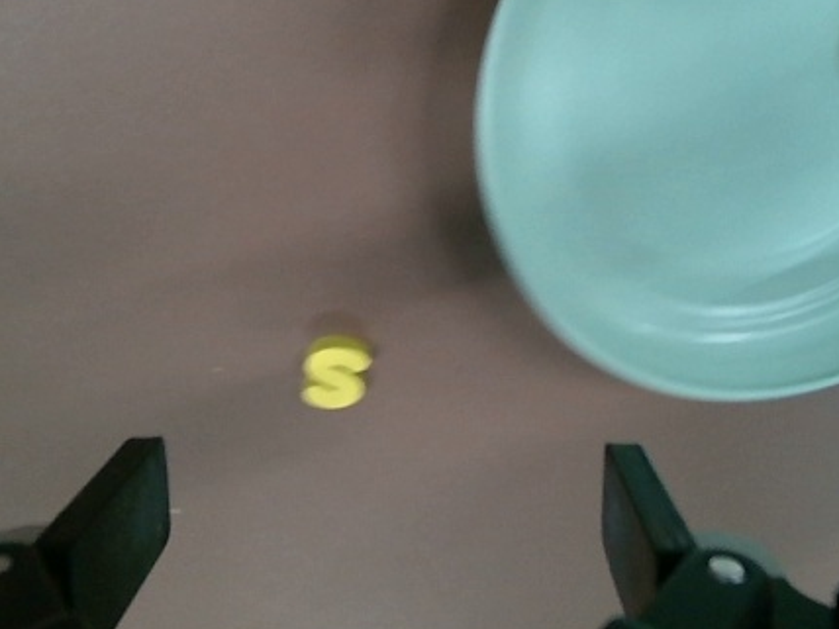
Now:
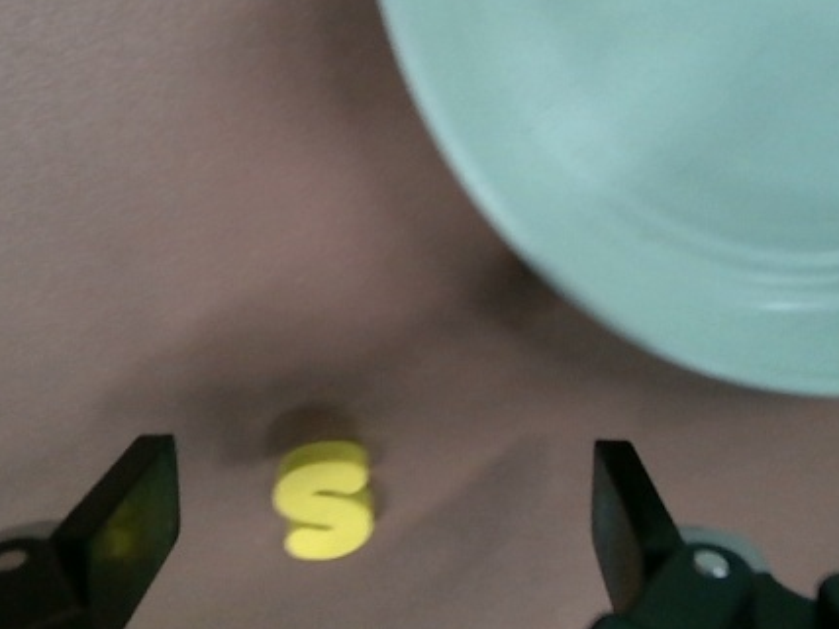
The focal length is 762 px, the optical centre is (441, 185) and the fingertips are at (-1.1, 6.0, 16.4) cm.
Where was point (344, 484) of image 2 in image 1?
[352, 365]
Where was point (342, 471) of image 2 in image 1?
[352, 356]
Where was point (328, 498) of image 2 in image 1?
[339, 372]
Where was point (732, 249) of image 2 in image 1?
[626, 287]
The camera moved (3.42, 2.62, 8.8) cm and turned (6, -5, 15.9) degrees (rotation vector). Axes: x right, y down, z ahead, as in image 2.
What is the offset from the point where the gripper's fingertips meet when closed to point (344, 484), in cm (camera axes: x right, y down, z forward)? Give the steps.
Same point in image 1: (352, 365)
Lens distortion: small
With the camera's turn undone = (352, 365) rotated by (-6, 5, -15.9) degrees = (482, 459)
Disparity in x = 482 − 344 = 138 px
Pixels from centre = 482 − 441 = 41 px
Depth = (focal length × move right − pixels from centre × move ahead) / disparity = (762 × 3.42 − 41 × 8.8) / 138 = (2606.04 − 360.8) / 138 = 2245.24 / 138 = 16.3 cm
Right of the camera = (x − centre x) × depth / focal length = (344 − 441) × 16.3 / 762 = -2.1 cm
Down from the camera = (y − centre y) × depth / focal length = (484 − 185) × 16.3 / 762 = 6.4 cm
From the fingertips = (right, down, depth) − fingertips = (-2.1, 6.4, 16.3) − (-1.1, 6.0, 16.4) = (-1.0, 0.4, -0.1) cm
Between the fingers? yes
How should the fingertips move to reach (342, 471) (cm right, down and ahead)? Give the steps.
Same point in image 1: (352, 356)
Lens distortion: small
With the camera's turn undone = (352, 356) rotated by (-6, 5, -15.9) degrees = (479, 450)
Disparity in x = 479 − 342 = 137 px
Pixels from centre = 479 − 441 = 38 px
Depth = (focal length × move right − pixels from centre × move ahead) / disparity = (762 × 3.42 − 38 × 8.8) / 137 = (2606.04 − 334.4) / 137 = 2271.64 / 137 = 16.6 cm
Right of the camera = (x − centre x) × depth / focal length = (342 − 441) × 16.6 / 762 = -2.2 cm
Down from the camera = (y − centre y) × depth / focal length = (471 − 185) × 16.6 / 762 = 6.2 cm
From the fingertips = (right, down, depth) − fingertips = (-2.2, 6.2, 16.6) − (-1.1, 6.0, 16.4) = (-1.1, 0.2, 0.2) cm
Between the fingers? yes
